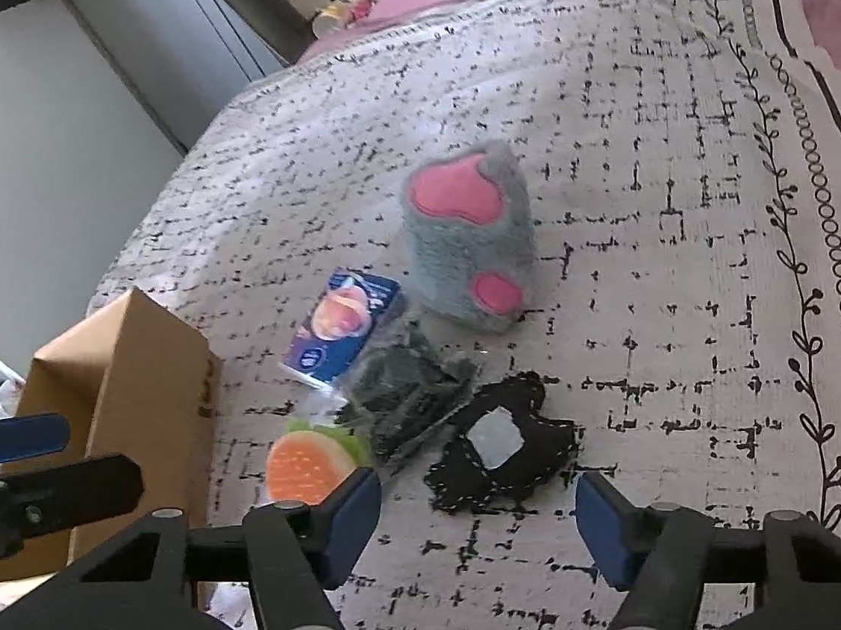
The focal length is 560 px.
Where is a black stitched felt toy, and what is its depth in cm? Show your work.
Pixel: (504, 448)
Opposite edges: (432, 502), (539, 413)
Span in pixels = sqrt((539 - 432)**2 + (502 - 413)**2) = 139 px
Real span ~ 6.3 cm
Distance = focal length * real span / span in pixels = 560 * 6.3 / 139 = 25.4 cm
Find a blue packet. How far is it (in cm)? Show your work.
Pixel: (355, 303)
Opposite edges: (310, 383), (377, 276)
Span in pixels = sqrt((377 - 310)**2 + (383 - 276)**2) = 126 px
Real span ~ 7.3 cm
Distance = focal length * real span / span in pixels = 560 * 7.3 / 126 = 32.4 cm
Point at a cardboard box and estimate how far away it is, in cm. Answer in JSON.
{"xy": [131, 377], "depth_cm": 29.0}
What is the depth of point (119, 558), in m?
0.070
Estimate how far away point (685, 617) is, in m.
0.060
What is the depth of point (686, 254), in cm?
27.6
